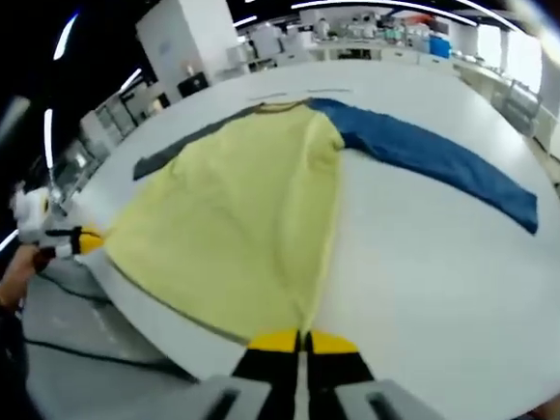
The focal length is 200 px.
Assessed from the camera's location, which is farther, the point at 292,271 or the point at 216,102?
the point at 216,102

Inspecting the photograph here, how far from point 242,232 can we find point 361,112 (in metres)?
0.287

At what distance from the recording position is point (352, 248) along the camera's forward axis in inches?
6.15

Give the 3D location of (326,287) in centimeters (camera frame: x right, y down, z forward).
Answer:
(3.5, 5.7, 14.1)

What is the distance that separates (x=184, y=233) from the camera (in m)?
0.213

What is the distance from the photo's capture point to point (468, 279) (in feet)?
0.338

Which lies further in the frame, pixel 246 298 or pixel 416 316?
pixel 246 298

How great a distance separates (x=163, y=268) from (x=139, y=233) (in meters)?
0.100

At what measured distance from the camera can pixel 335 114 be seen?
1.036ft

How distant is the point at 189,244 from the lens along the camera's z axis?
0.200 meters

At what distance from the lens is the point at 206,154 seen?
33.5cm

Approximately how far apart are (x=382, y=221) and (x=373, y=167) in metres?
0.079

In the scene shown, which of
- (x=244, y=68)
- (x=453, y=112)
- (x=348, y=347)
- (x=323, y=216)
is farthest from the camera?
(x=244, y=68)

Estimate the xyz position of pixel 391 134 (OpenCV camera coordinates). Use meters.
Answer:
(0.155, -0.114, 0.246)

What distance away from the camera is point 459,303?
0.096m

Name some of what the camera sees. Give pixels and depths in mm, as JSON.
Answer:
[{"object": "yellow garment", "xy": [242, 209], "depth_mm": 213}, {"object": "blue sleeve", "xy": [435, 155], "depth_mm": 198}]

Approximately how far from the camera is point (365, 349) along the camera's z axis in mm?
103

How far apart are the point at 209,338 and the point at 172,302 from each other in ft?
0.186
